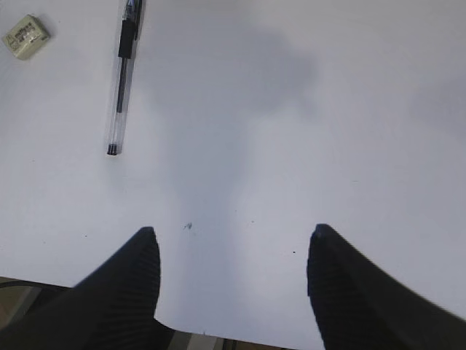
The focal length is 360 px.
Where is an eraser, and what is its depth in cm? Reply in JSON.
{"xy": [25, 35], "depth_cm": 29.9}
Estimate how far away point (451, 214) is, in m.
0.298
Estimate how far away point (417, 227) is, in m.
0.301
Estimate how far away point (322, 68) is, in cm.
29.5
